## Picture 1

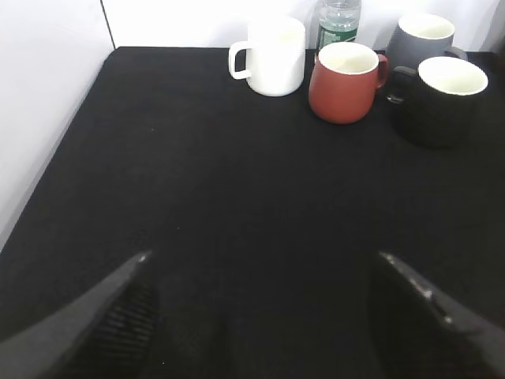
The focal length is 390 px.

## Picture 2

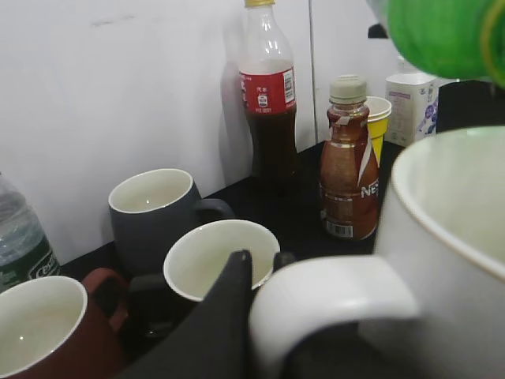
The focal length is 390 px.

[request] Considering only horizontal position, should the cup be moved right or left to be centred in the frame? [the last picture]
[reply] Right.
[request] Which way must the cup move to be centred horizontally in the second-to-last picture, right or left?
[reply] Left.
